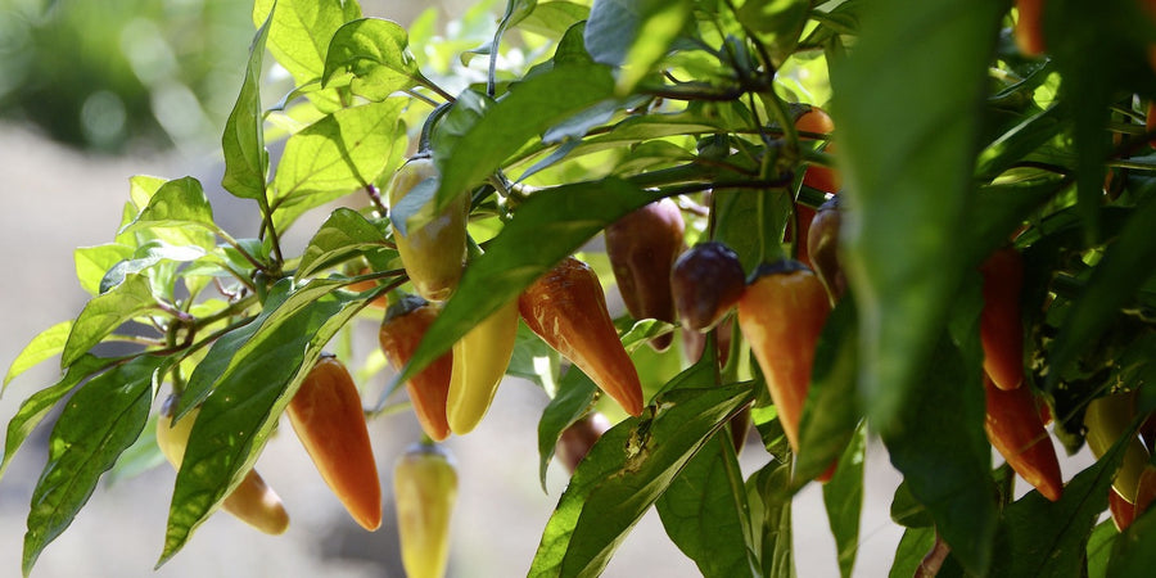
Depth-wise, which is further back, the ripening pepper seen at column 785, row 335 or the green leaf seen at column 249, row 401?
green leaf
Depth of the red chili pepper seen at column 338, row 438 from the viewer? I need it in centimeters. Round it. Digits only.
45
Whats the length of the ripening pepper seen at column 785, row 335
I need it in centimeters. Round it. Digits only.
4
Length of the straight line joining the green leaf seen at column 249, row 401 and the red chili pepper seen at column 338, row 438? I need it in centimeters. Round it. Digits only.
4
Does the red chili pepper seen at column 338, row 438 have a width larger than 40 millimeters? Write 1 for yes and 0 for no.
0
